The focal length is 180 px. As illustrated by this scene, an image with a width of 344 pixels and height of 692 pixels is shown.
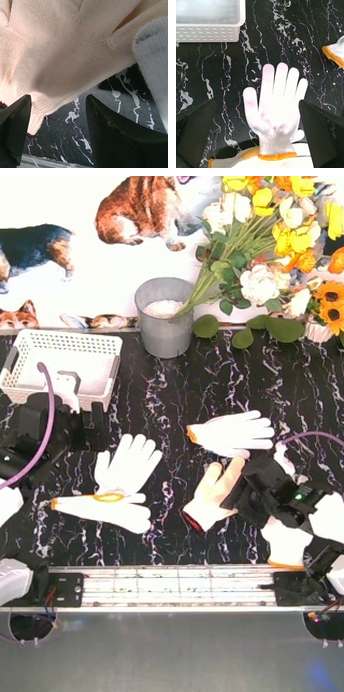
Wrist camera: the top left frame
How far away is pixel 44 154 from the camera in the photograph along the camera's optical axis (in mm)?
255

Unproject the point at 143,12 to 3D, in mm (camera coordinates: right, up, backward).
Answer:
(33, 40, -104)

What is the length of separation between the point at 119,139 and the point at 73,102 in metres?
0.114

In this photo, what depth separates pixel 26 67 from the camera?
152 millimetres

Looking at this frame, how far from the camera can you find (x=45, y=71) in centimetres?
14.3

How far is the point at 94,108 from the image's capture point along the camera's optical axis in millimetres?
113

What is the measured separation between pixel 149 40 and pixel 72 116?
0.374 ft

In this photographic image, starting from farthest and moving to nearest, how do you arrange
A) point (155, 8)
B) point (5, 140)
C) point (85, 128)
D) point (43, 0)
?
1. point (85, 128)
2. point (43, 0)
3. point (155, 8)
4. point (5, 140)

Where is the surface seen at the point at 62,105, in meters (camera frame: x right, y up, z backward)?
(-0.019, -0.018, -0.160)

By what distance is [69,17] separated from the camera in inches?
4.73

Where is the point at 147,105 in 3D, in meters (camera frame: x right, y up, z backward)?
(0.049, -0.017, -0.150)

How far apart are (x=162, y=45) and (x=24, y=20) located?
98 mm

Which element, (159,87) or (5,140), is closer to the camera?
(5,140)

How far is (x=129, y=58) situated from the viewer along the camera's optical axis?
0.394ft

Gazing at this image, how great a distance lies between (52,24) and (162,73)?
8.1 cm

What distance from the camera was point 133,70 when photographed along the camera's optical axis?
0.139m

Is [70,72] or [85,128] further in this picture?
[85,128]

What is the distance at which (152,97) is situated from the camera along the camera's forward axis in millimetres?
145

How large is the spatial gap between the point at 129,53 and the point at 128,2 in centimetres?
2.9

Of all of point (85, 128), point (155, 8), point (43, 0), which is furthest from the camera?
point (85, 128)

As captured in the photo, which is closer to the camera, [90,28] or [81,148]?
[90,28]

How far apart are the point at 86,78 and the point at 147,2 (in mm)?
63

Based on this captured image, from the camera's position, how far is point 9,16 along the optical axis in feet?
0.460
